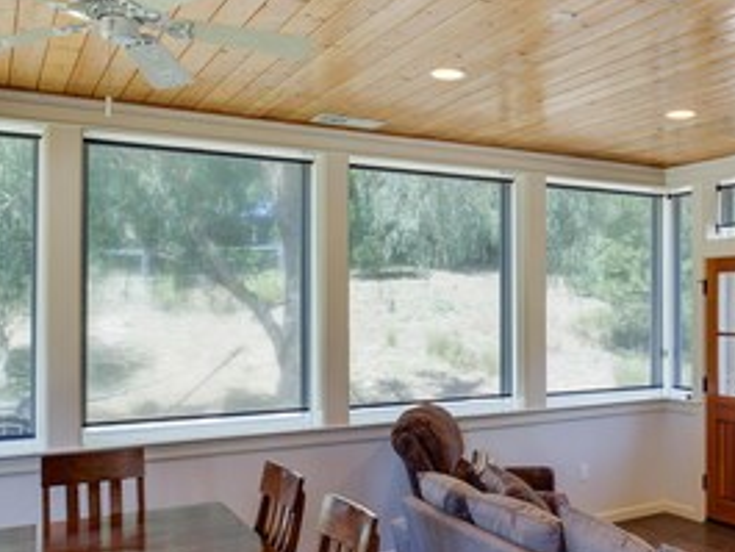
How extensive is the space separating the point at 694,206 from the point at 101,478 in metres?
4.43

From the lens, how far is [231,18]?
134 inches

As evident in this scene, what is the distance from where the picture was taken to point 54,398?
4.72 meters

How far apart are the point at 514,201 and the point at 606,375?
1543 millimetres

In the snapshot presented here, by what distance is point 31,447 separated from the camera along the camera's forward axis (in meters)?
4.72

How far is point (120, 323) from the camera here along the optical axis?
5.05 m

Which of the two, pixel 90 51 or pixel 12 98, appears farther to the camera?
pixel 12 98

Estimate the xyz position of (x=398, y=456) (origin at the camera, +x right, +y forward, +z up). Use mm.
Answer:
(204, 5106, -1079)

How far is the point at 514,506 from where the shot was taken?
9.91 ft

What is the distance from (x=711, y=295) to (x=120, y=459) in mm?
4142

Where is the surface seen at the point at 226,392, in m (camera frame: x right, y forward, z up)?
(-0.80, 5.28, -0.70)

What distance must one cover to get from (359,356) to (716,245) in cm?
268

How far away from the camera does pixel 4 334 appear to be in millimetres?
4821

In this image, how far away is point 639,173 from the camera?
6293 mm

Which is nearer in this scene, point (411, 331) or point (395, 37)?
point (395, 37)

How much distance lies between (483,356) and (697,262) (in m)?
1.75

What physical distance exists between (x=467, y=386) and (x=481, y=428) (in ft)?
1.20

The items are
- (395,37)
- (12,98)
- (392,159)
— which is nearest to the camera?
(395,37)

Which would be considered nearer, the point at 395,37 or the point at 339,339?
the point at 395,37

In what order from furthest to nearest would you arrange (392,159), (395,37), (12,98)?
(392,159) > (12,98) > (395,37)

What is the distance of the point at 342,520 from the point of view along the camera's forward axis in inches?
105

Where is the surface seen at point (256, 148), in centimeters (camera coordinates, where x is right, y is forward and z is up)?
(-61, 530, 74)

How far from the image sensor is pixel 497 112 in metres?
4.80
